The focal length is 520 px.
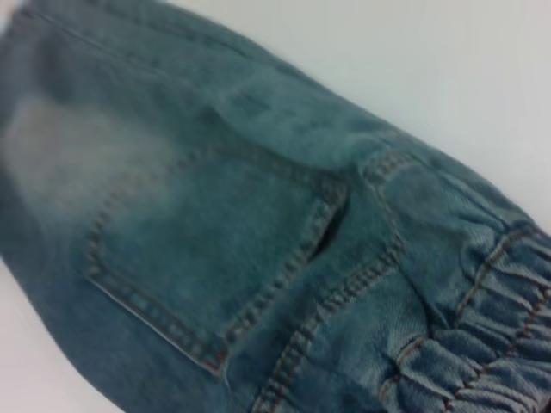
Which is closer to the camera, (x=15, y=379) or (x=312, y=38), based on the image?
(x=15, y=379)

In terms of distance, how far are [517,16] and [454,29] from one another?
3.6 cm

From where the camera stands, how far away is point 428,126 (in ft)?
0.973

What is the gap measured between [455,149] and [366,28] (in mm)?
114

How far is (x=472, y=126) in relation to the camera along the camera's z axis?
0.945ft

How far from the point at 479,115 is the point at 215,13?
209 mm

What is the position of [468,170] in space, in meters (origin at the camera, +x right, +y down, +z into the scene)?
(0.099, -0.020, 0.276)

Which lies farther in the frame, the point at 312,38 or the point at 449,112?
the point at 312,38

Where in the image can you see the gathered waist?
(482,319)

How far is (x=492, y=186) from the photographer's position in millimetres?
268

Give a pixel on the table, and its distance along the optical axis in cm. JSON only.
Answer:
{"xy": [413, 77], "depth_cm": 31.6}

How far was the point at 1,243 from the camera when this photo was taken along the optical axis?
0.348 meters

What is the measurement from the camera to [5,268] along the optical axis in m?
0.342

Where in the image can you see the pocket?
(216, 249)

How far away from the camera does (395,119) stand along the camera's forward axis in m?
0.306

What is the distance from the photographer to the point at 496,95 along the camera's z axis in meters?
0.293

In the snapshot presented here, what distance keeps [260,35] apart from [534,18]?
0.576ft

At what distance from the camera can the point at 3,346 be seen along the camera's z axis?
310 mm

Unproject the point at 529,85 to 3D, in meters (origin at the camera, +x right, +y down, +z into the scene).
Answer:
(0.137, -0.067, 0.290)
